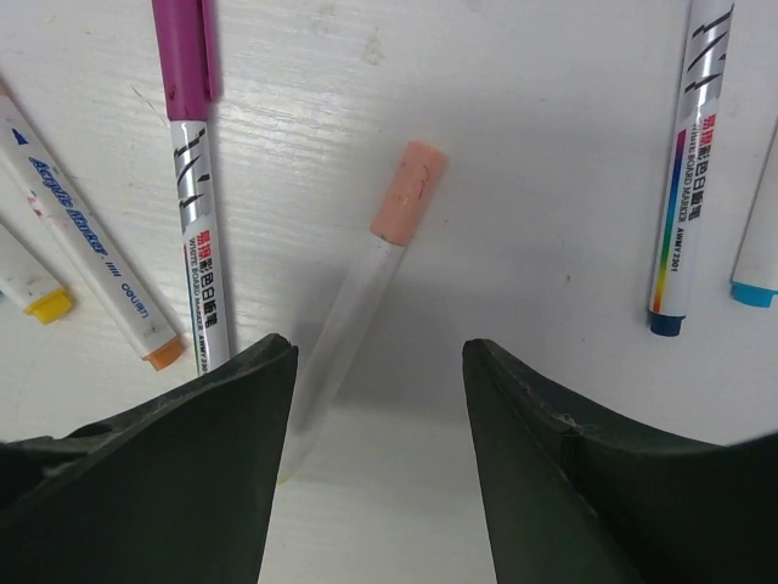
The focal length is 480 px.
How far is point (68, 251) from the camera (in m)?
0.141
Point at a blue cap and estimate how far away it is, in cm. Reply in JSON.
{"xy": [663, 325], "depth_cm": 15.5}
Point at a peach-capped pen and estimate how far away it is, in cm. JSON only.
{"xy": [409, 195], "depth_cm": 14.1}
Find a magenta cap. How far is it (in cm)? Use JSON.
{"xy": [185, 23], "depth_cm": 12.8}
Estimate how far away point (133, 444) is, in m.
0.065
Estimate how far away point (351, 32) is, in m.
0.137
